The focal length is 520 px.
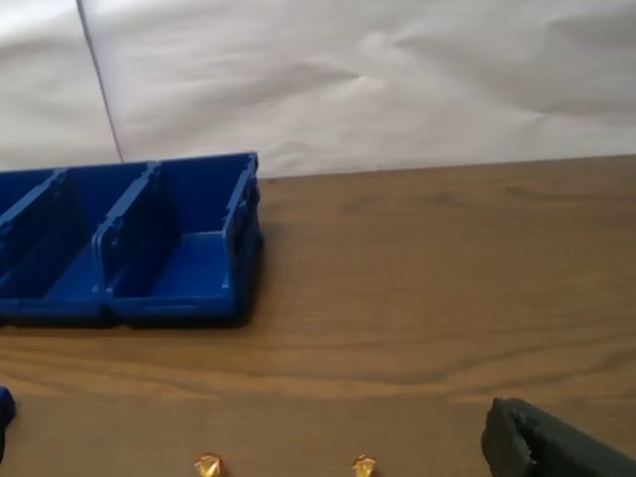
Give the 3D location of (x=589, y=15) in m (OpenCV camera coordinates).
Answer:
(0.255, -0.213, 0.532)

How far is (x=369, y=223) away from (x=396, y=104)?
147 mm

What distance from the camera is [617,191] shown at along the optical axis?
53.2cm

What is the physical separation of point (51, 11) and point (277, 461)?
0.51 metres

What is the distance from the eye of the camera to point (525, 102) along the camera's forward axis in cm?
57.3

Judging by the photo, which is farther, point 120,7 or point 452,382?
point 120,7

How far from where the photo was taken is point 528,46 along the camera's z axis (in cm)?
54.6

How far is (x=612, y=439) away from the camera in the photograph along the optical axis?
295mm

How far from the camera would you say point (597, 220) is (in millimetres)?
491

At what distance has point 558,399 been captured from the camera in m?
0.32

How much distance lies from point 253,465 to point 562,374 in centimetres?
19.4

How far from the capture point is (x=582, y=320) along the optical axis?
1.240 ft

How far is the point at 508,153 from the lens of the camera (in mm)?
600

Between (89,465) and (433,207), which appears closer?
(89,465)

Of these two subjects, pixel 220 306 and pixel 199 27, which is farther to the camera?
pixel 199 27

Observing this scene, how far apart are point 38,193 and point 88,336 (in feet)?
0.47

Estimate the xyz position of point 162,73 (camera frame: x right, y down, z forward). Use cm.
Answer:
(-17.2, -18.3, 56.0)

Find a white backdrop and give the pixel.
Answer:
(379,45)
